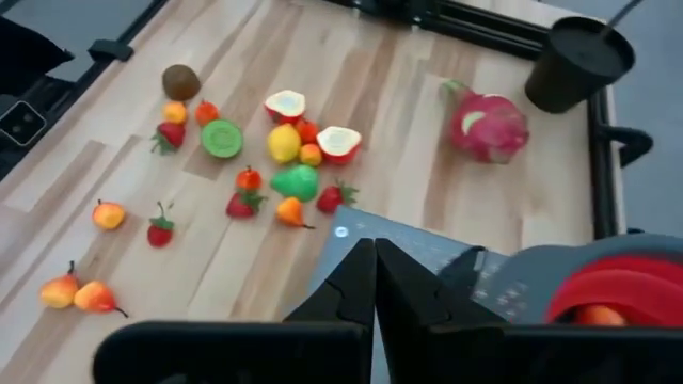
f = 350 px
Input: How much extra distance from the camera does pixel (333, 20) have compared with pixel (64, 266)?
a) 59.1 inches b) 16.9 inches c) 9.0 inches d) 31.6 inches
Output: c
Input: Camera distance of pixel (81, 153)?
a) 17.2 inches b) 32.8 inches
Output: a
Input: How much farther into the scene does pixel (465, 208) lie than pixel (133, 315)?
a) 3.8 inches b) 17.8 inches c) 8.3 inches
Output: a
Input: What's the depth to pixel (558, 312)?
a) 9.4 inches b) 5.0 inches
Output: a
